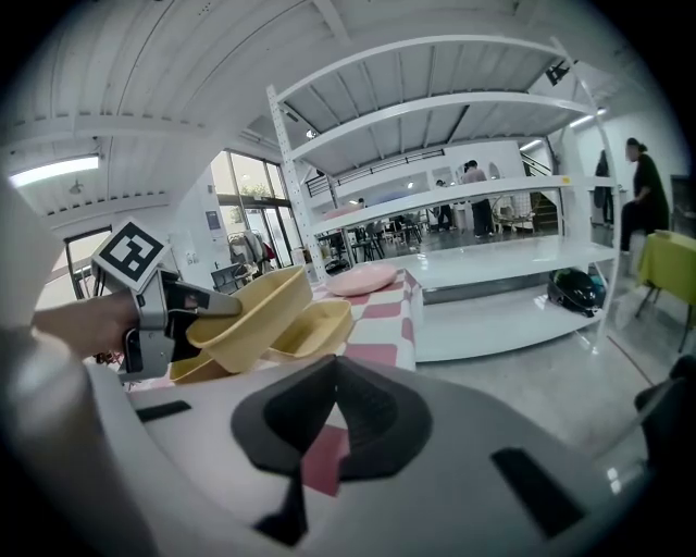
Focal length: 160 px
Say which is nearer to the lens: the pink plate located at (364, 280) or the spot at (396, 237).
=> the pink plate located at (364, 280)
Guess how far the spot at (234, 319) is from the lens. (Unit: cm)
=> 21.7 cm
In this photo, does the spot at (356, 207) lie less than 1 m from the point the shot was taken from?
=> yes
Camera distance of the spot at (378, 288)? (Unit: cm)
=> 47.9 cm
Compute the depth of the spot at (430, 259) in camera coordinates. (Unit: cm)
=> 100.2 cm
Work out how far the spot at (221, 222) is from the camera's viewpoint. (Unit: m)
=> 3.232 m
